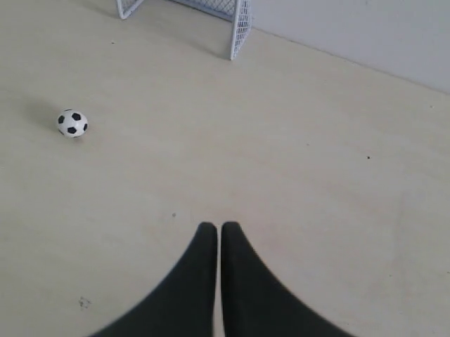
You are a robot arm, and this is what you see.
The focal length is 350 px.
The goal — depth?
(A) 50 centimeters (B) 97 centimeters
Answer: A
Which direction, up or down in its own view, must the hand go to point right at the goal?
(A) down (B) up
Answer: B
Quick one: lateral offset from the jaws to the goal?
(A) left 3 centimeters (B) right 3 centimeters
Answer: B
